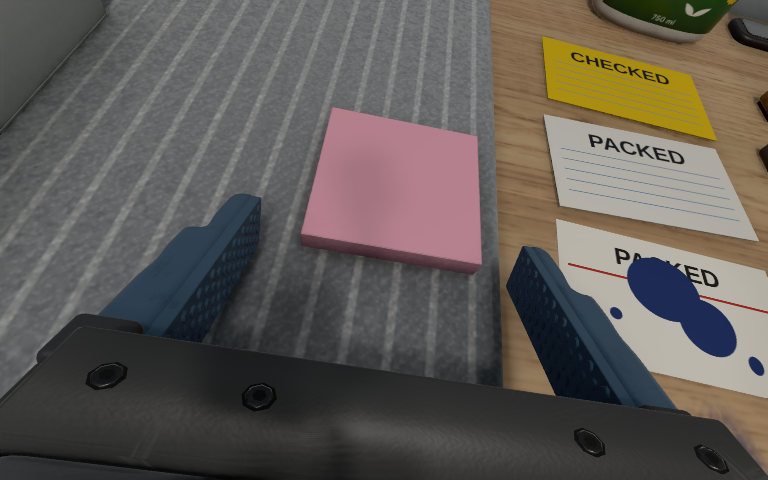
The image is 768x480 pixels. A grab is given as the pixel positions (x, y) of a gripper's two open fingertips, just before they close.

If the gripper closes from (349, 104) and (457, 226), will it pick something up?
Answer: No

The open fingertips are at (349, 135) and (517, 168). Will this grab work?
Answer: No

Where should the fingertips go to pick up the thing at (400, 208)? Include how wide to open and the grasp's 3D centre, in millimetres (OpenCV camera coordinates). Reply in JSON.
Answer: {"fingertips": [[301, 171], [487, 206]], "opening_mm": 90, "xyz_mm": [6, -24, 188]}

